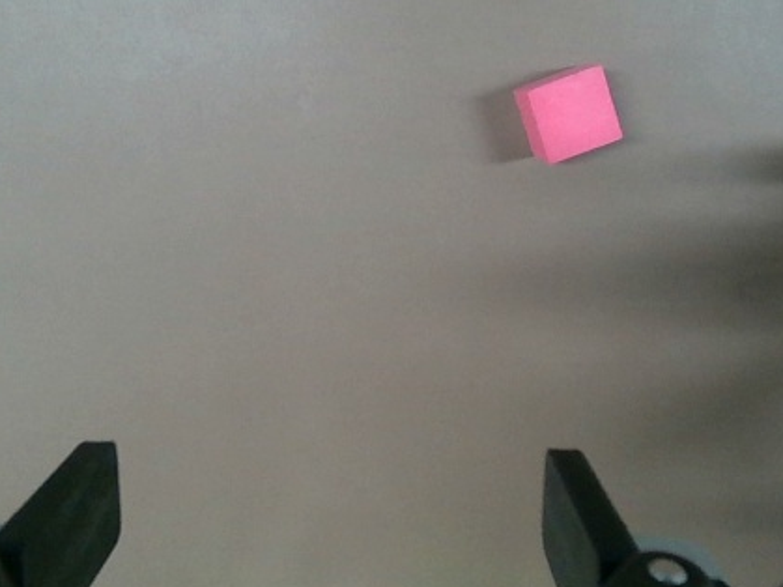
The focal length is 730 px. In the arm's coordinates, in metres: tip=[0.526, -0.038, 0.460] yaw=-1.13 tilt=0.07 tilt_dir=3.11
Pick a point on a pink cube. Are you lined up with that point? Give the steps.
Pink cube: at (569, 113)
Spot straight below the gripper: (382, 208)
Gap right in the picture: about 0.145 m
Gap up in the picture: about 0.078 m
Picture right, in the arm's axes = (cos(yaw), sin(yaw)) = (cos(-1.13), sin(-1.13)) = (0.427, -0.904)
Picture up, in the arm's axes = (-sin(yaw), cos(yaw)) = (0.904, 0.427)
Move = gap right * picture right + gap up * picture up = 0.145 * (0.427, -0.904) + 0.078 * (0.904, 0.427) = (0.132, -0.098) m
Target = tip + move = (0.526, -0.038) + (0.132, -0.098) = (0.658, -0.136) m
Distance to move = sqrt(0.132^2 + (-0.098)^2) = 0.164 m
Lined up (within 0.02 m)? 0.164 >= 0.02, so no
